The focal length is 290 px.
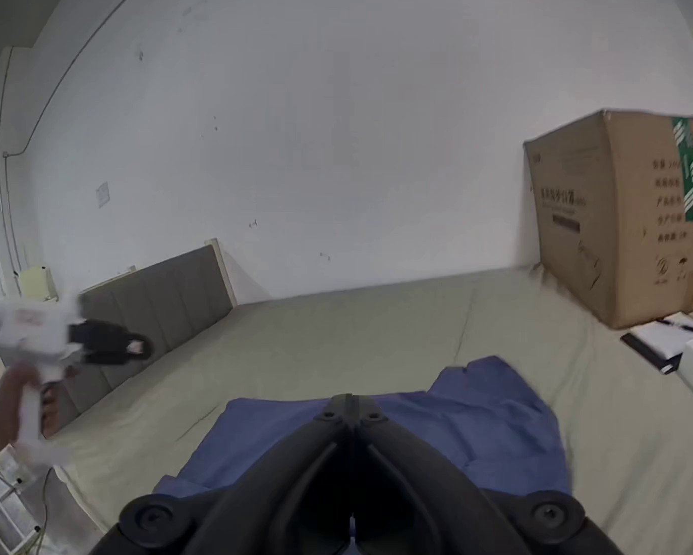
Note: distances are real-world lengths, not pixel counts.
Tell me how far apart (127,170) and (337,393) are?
1.98 meters

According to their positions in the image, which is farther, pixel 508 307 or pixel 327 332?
pixel 327 332

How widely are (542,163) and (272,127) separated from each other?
111.8 cm

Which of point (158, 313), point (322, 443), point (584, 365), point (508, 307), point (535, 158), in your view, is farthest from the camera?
point (158, 313)

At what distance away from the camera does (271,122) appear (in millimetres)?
1164

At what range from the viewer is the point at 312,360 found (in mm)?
723

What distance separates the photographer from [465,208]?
105.9cm

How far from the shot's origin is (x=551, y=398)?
1.234 feet

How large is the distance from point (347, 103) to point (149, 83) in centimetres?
138.1

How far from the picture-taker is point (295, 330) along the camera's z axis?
95.2cm

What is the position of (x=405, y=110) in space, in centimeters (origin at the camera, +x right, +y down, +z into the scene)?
(23.5, -66.5, 100.4)

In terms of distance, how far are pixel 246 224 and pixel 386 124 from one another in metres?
0.81

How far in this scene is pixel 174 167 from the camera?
137.8cm

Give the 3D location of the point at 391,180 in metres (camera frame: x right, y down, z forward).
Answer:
(0.182, -0.394, 1.108)

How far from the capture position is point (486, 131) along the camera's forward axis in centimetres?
94.1

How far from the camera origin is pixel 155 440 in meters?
0.48

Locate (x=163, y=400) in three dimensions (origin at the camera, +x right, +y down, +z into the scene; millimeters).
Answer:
(-512, 341, 649)

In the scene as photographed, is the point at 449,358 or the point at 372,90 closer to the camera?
the point at 449,358

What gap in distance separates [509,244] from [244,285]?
4.229 feet

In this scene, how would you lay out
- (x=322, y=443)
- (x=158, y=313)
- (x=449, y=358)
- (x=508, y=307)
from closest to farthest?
(x=322, y=443) → (x=449, y=358) → (x=508, y=307) → (x=158, y=313)

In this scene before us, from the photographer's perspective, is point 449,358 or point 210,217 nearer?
point 449,358

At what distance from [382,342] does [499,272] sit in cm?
61.0

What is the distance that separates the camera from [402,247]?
3.867ft
